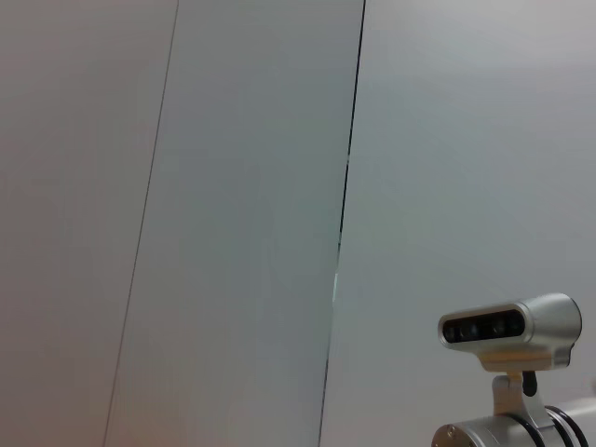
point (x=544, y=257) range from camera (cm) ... 75.2
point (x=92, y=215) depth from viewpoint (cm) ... 51.0
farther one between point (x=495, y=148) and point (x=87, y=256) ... point (x=495, y=148)
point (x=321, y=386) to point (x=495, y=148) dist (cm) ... 43.0
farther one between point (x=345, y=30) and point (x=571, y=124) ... point (x=345, y=30)
